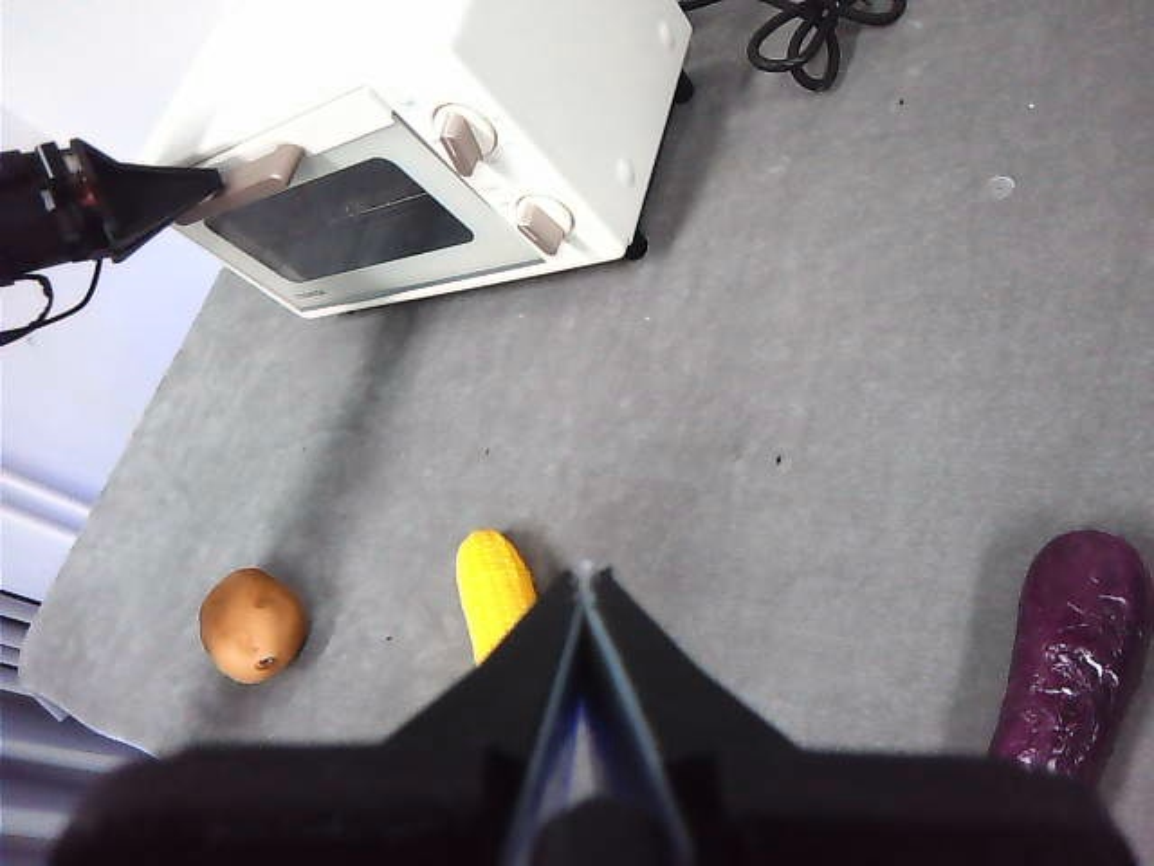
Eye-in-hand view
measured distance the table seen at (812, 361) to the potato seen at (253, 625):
39.1 cm
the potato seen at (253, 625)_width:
7.8 cm
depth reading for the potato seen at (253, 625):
53.6 cm
